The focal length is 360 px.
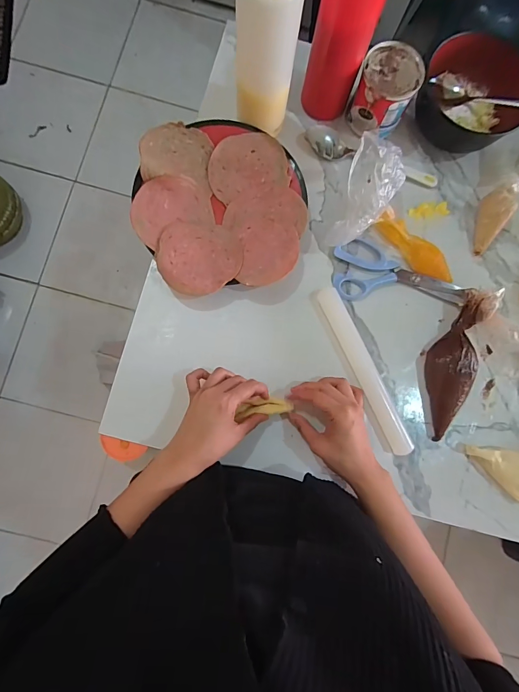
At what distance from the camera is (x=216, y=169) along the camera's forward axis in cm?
48.1

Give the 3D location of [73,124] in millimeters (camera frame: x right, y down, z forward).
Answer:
(-700, -833, 1360)

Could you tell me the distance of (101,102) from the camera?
136.1 centimetres

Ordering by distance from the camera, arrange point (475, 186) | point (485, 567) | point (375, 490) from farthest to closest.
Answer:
point (485, 567), point (475, 186), point (375, 490)

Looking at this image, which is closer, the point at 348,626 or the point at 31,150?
the point at 348,626

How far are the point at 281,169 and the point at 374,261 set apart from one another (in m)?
0.170

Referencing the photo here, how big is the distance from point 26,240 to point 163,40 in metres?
0.910

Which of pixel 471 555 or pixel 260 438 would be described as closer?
pixel 260 438

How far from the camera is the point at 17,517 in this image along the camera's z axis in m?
1.207

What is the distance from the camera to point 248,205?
47.9 cm

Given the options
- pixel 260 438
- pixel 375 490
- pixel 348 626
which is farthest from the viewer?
pixel 260 438

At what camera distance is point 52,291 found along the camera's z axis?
1.306m

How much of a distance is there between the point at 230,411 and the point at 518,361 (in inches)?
14.34

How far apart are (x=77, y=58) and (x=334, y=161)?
145.1 centimetres

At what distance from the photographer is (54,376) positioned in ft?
4.243

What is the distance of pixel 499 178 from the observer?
49.3cm

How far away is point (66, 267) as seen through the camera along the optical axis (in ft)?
4.339

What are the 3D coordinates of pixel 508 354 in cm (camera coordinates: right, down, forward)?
(31.6, 1.1, 45.9)

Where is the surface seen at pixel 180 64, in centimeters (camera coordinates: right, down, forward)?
(-29.5, -104.8, 134.8)

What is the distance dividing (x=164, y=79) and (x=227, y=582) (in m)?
1.637

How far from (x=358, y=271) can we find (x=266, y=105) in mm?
234

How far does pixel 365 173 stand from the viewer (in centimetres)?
40.4

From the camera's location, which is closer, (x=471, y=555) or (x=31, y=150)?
(x=31, y=150)
